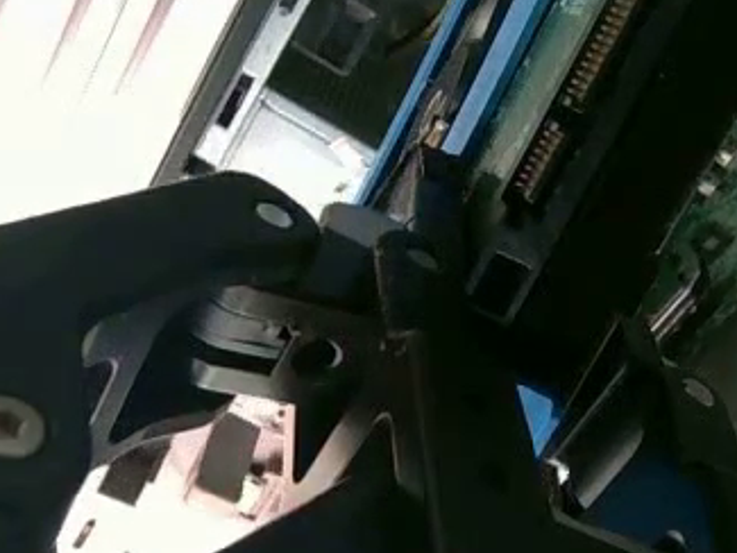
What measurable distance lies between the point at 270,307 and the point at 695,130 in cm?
6.1

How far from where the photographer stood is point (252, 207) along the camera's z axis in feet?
0.368

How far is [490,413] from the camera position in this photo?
89 mm

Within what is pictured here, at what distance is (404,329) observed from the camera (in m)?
0.103

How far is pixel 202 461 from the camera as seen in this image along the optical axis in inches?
21.53

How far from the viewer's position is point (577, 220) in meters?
0.122

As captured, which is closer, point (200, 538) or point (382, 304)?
point (382, 304)

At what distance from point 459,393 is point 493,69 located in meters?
0.092

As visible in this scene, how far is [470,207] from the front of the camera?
0.144 m

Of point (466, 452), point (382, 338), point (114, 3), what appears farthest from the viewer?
point (114, 3)

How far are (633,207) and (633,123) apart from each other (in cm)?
1.1

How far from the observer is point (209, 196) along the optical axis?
110mm

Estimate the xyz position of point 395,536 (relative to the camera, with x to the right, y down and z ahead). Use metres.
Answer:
(0.002, 0.022, 0.077)

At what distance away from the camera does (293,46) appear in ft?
1.234

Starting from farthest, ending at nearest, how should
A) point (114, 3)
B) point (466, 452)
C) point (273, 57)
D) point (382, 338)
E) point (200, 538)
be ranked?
point (200, 538)
point (114, 3)
point (273, 57)
point (382, 338)
point (466, 452)

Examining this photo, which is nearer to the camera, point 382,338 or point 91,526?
point 382,338

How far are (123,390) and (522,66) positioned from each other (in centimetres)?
9.4

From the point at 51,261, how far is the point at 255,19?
28.6 centimetres

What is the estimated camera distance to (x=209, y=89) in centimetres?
37.4

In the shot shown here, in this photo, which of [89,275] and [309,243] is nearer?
[89,275]

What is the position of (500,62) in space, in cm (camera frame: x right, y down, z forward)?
(2.4, -3.9, 16.4)

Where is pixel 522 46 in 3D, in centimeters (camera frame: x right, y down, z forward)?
(2.8, -4.1, 16.0)

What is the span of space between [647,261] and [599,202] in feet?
0.037
